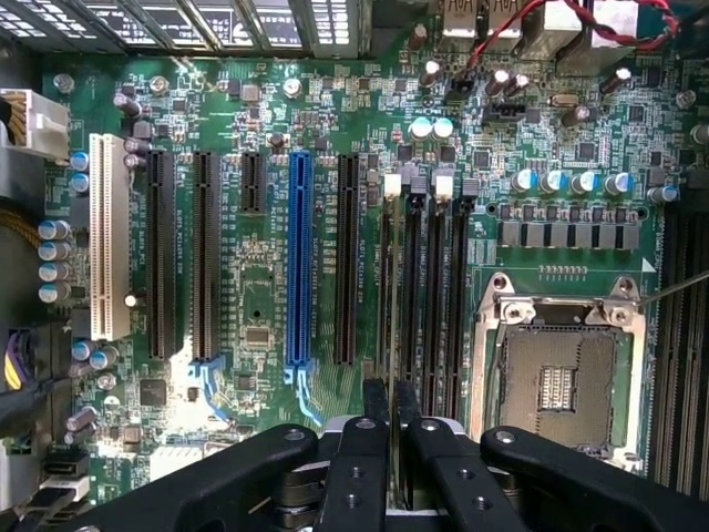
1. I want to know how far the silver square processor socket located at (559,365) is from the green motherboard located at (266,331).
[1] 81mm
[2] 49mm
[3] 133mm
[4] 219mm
[3] 133mm
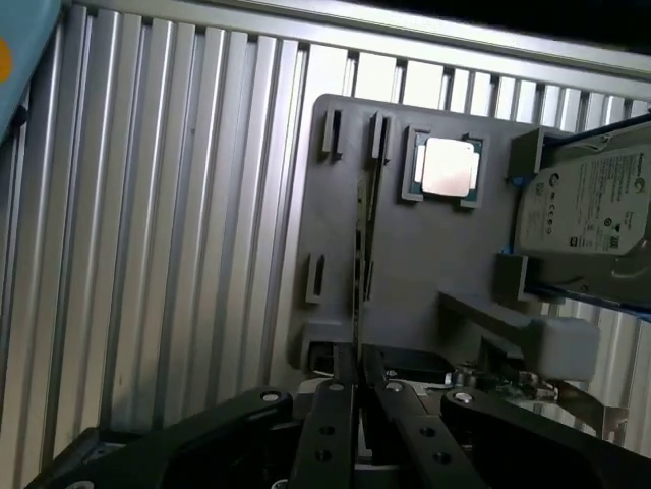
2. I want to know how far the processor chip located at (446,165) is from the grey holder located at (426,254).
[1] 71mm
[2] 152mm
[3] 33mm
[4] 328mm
[1] 71mm
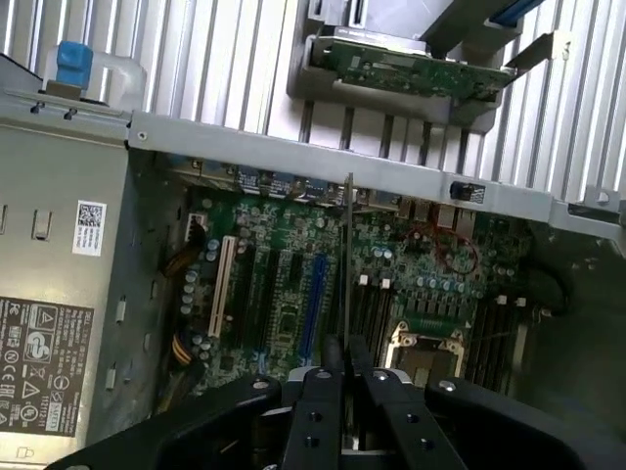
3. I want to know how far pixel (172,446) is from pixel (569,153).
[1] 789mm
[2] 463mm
[2] 463mm
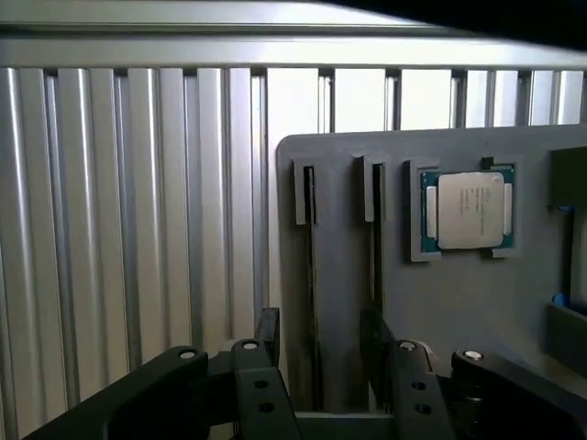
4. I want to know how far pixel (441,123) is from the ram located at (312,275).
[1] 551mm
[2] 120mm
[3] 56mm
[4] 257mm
[2] 120mm
